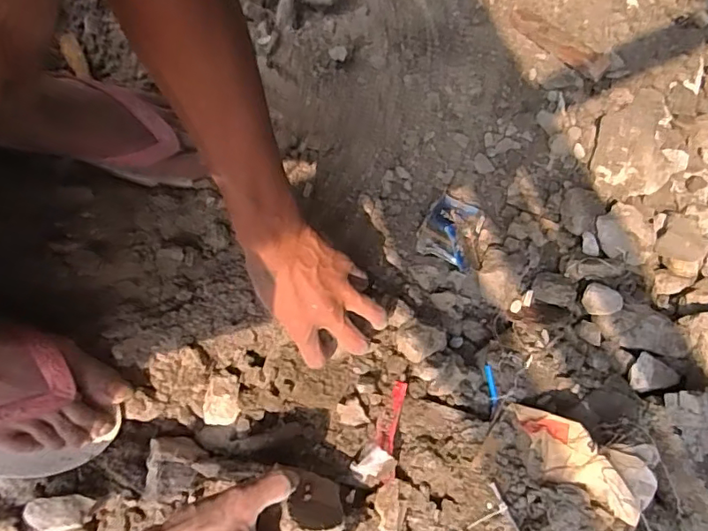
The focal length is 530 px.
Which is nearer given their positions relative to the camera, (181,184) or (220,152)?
(220,152)

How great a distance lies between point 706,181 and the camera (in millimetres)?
691

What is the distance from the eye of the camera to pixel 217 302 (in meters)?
0.562

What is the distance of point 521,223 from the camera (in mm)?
644

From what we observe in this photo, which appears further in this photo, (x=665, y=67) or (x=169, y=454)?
(x=665, y=67)

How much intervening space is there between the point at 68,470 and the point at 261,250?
10.48 inches

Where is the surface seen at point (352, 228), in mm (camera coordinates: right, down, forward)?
(1, -44, 623)

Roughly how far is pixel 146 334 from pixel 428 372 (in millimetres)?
278

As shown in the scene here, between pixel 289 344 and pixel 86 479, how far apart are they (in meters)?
0.214

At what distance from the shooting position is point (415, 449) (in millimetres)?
521

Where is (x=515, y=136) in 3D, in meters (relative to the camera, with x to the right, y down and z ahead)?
(0.227, -0.181, 0.709)

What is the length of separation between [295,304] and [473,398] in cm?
23.5

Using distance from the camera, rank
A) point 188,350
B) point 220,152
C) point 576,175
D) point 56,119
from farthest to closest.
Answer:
point 576,175 > point 188,350 > point 56,119 > point 220,152

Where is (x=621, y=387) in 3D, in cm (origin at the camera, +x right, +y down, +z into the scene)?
(29.6, 13.6, 55.2)

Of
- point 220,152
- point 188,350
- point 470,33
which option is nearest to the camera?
point 220,152

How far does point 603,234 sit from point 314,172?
352mm

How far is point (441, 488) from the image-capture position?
51.7 cm

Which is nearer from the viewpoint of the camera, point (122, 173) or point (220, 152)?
point (220, 152)

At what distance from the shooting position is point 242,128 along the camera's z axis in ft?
1.195

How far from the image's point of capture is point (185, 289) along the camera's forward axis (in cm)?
57.6

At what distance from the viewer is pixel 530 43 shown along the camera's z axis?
737 mm

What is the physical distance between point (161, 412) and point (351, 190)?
0.307 meters

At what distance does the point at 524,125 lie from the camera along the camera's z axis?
27.94 inches
